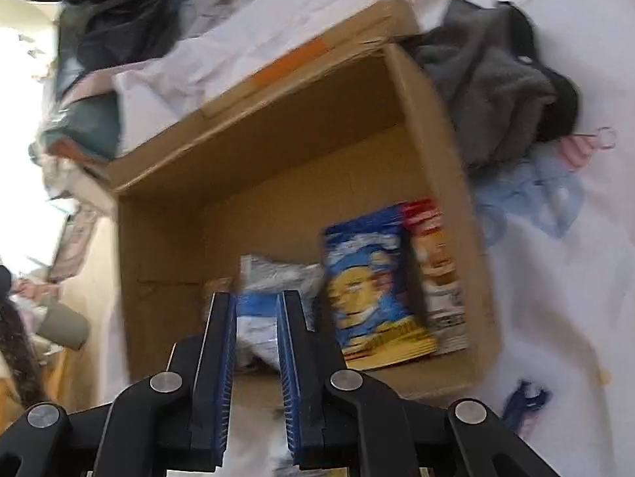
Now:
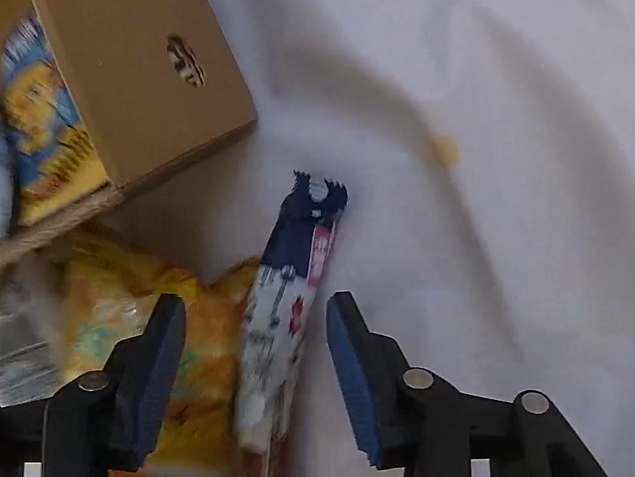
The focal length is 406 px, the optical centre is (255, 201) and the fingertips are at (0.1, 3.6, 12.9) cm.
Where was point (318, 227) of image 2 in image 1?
[528, 412]
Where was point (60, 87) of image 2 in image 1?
[384, 291]
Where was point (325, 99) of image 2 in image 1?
[545, 338]
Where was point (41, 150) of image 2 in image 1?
[354, 327]
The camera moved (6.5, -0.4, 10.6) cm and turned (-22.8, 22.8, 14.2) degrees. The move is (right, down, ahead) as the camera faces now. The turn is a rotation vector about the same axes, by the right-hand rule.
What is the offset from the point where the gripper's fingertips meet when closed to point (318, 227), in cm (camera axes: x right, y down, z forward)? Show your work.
Match in image 1: (528, 412)
Lens distortion: too large to triangulate
Depth ≈ 13.7 cm
Right of the camera = (x − centre x) × depth / focal length = (318 − 255) × 13.7 / 406 = 2.1 cm
Down from the camera = (y − centre y) × depth / focal length = (227 − 201) × 13.7 / 406 = 0.9 cm
Offset = (right, down, depth) − fingertips = (2.1, 0.9, 13.7) − (0.1, 3.6, 12.9) = (2.0, -2.7, 0.8) cm
Between the fingers? no
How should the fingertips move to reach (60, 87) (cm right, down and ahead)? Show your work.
Match in image 1: (384, 291)
Lens distortion: too large to triangulate
Depth ≈ 16.2 cm
Right of the camera ≈ -8.8 cm
Down from the camera ≈ -5.1 cm
Offset = (right, down, depth) − fingertips = (-8.8, -5.1, 16.2) − (0.1, 3.6, 12.9) = (-8.9, -8.7, 3.3) cm
Between the fingers? no
